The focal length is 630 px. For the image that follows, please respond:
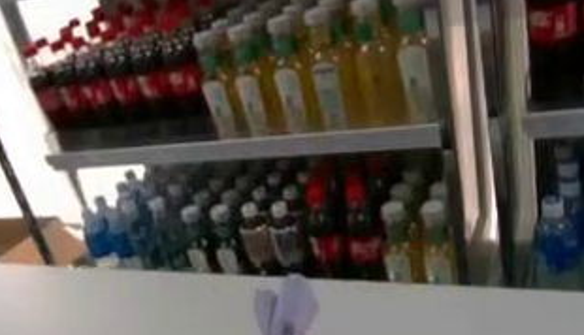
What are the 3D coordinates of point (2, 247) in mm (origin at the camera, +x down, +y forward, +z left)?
(336, 2556, 1219)

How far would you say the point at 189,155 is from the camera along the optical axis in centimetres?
121.2

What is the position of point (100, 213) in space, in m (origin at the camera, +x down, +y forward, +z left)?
(0.108, 1.439, 0.448)

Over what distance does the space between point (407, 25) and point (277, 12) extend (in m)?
0.298

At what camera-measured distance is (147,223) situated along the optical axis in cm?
135.4

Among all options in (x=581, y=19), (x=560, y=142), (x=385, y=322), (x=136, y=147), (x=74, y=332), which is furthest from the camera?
(x=136, y=147)

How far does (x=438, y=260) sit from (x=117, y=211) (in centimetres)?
71.8

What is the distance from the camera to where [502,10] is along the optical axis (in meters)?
0.874

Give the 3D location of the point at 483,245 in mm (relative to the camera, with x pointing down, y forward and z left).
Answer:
(114, 903, -274)

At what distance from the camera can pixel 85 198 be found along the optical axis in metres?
2.363

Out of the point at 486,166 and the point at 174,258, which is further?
the point at 174,258

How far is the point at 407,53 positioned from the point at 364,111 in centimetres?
12.3

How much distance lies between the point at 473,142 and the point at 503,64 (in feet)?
0.439

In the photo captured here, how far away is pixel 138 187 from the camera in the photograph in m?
1.548

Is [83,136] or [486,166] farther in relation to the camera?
[83,136]

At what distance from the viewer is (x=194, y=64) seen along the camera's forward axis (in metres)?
1.152

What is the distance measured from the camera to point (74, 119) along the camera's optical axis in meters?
1.321

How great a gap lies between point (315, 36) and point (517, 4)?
11.97 inches

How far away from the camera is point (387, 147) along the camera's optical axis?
1023 millimetres

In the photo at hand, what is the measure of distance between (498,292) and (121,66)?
0.939m

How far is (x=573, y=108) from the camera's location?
34.76 inches

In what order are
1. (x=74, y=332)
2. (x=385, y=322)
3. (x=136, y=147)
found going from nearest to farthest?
(x=385, y=322), (x=74, y=332), (x=136, y=147)

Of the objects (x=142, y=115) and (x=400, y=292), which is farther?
(x=142, y=115)
